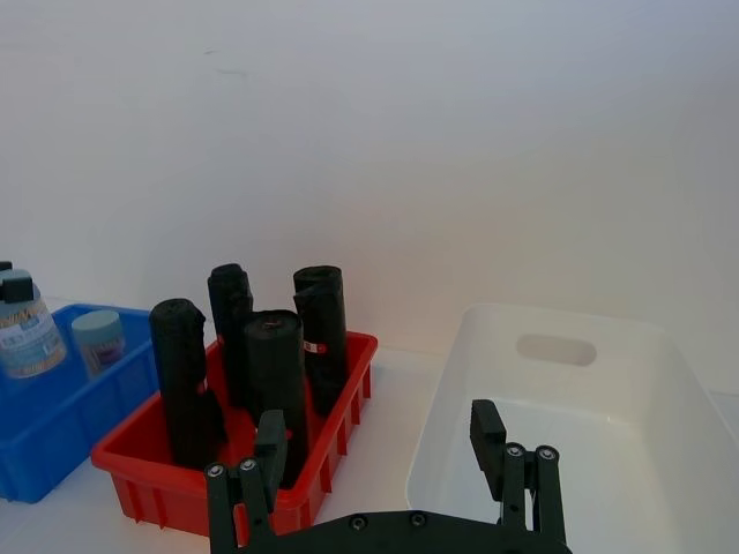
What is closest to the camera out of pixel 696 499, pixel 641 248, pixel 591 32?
pixel 696 499

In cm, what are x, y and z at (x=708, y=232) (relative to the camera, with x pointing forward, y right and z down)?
(46.3, 35.0, -4.6)

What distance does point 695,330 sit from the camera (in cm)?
50.3

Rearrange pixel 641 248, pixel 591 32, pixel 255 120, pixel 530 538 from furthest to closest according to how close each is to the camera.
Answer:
1. pixel 255 120
2. pixel 641 248
3. pixel 591 32
4. pixel 530 538

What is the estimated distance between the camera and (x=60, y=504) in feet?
1.272

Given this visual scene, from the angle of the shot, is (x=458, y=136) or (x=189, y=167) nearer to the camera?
(x=458, y=136)

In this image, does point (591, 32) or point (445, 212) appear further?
point (445, 212)

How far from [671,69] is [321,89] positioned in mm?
353

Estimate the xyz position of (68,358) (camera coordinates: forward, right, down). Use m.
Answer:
(0.589, -0.391, 0.106)

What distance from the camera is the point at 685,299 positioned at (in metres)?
0.493

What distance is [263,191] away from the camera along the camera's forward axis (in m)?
0.590

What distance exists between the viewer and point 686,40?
41.2 cm

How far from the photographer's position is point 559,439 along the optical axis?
1.462 feet

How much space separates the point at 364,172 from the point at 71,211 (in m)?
0.476

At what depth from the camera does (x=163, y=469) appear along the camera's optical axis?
1.091 ft

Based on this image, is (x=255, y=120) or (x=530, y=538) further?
(x=255, y=120)

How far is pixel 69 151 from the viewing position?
650 millimetres

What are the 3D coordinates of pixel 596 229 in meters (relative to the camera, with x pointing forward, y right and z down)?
(0.493, 0.248, -0.053)

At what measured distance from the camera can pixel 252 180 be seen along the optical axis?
0.589 metres

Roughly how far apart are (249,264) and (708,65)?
1.828 feet

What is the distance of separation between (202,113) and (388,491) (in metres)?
0.490

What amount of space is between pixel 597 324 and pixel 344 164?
1.080 feet

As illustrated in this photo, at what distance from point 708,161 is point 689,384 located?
0.757ft
